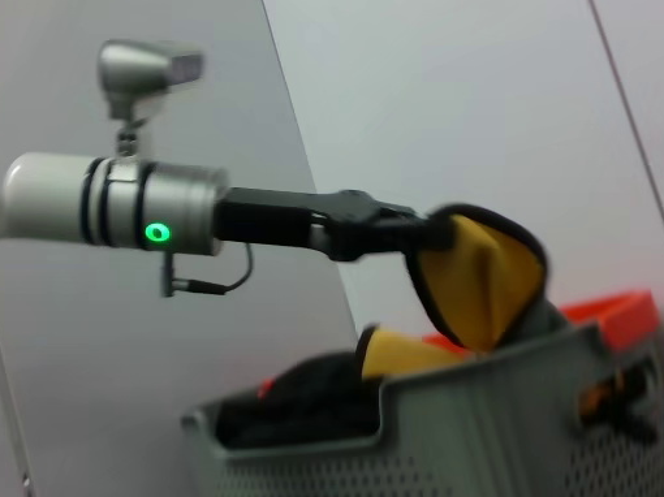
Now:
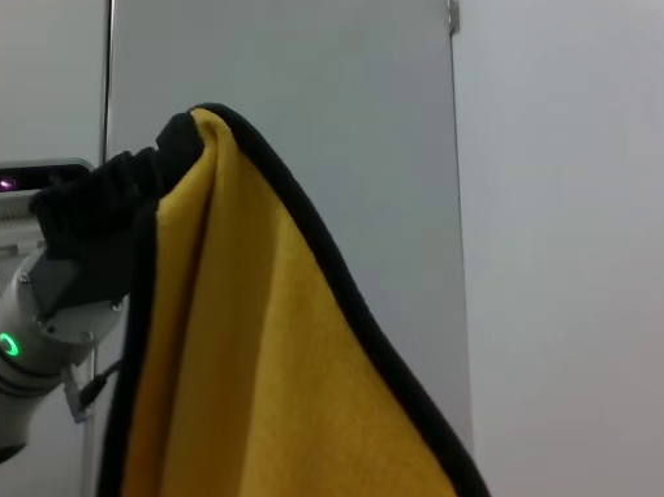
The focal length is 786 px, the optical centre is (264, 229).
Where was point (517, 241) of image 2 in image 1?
[328, 64]
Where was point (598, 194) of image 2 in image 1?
[385, 3]
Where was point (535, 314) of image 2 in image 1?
[356, 123]
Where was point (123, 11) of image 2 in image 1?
out of view
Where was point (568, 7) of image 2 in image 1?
out of view
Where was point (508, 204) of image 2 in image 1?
[313, 33]
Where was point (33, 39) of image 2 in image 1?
out of view
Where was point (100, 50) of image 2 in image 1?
out of view
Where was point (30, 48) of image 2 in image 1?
out of view
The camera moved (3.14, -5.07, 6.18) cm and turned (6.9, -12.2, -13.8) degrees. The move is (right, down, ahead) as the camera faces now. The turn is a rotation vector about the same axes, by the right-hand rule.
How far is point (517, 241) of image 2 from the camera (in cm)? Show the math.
Same point in image 1: (328, 64)
Lens distortion: small
With the camera's turn undone = (328, 64) rotated by (-6.9, 12.2, 13.8) degrees = (526, 196)
Disparity in y = 196 - 241 = -45 px
Pixels from centre = 196 - 229 = -33 px
Depth = (focal length × move down - pixels from centre × move ahead) / disparity = (786 × (-5.07) - (-33) × 6.18) / (-45) = (-3985.02 - (-203.94)) / (-45) = -3781.08 / (-45) = 84.0 cm
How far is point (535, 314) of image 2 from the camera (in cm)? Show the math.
Same point in image 1: (356, 123)
Lens distortion: small
With the camera's turn undone = (356, 123) rotated by (-6.9, 12.2, 13.8) degrees = (543, 262)
Disparity in y = 262 - 314 = -52 px
Pixels from centre = 262 - 229 = 33 px
Depth = (focal length × move down - pixels from centre × move ahead) / disparity = (786 × (-5.07) - 33 × 6.18) / (-52) = (-3985.02 - 203.94) / (-52) = -4188.96 / (-52) = 80.6 cm
